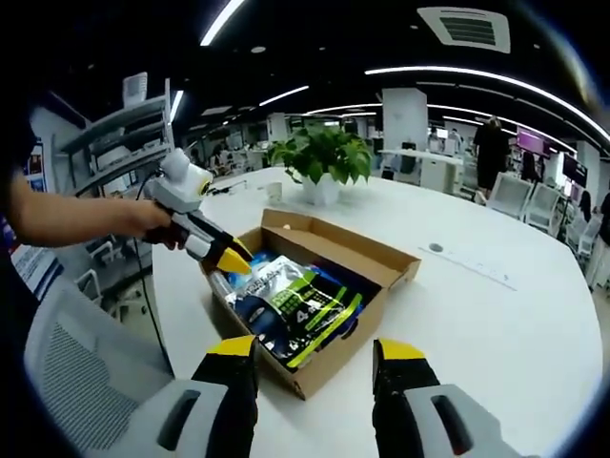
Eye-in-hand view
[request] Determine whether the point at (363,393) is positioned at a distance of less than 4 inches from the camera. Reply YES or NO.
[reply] NO
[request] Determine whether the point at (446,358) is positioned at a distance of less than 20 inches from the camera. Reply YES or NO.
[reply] YES
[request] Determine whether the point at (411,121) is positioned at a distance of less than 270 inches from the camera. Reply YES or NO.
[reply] YES
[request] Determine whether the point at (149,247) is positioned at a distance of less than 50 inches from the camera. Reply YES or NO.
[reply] NO
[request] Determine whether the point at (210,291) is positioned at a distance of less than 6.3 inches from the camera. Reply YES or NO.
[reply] NO
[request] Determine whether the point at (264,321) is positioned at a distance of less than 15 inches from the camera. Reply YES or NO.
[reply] YES
